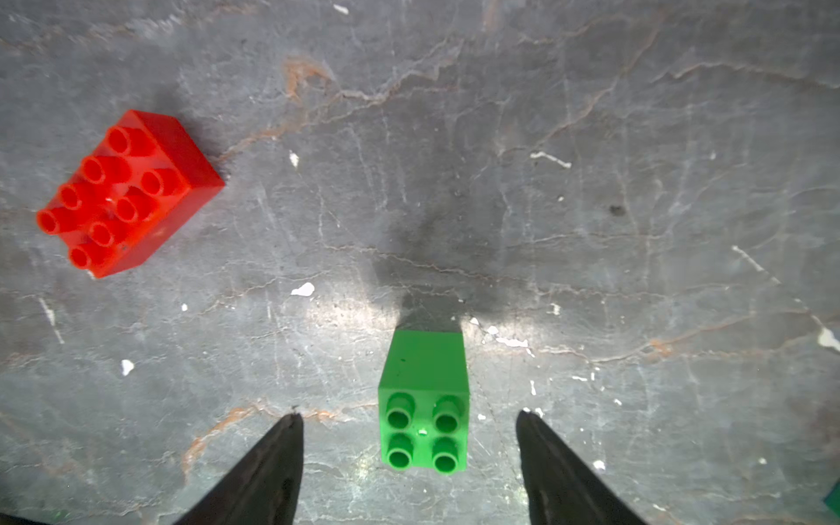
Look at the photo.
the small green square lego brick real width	3.1 cm.
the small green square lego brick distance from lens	10.2 cm.
